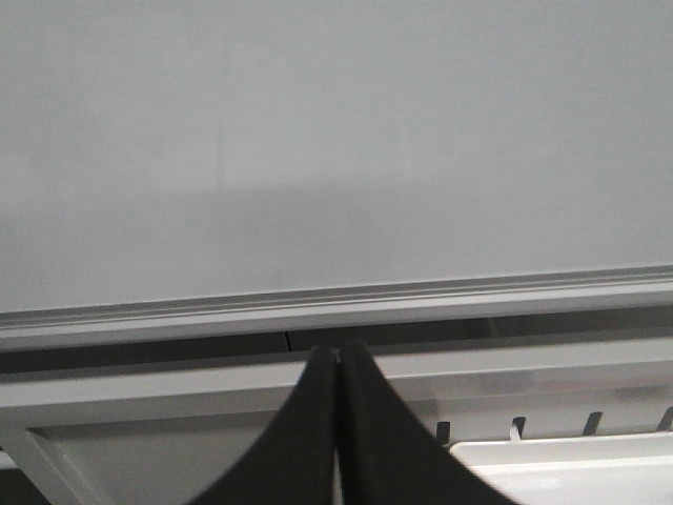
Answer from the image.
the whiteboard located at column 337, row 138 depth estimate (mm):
191
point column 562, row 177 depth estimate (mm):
205
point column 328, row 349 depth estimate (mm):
107
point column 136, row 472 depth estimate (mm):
322
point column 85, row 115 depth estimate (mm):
181
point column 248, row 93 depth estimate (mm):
180
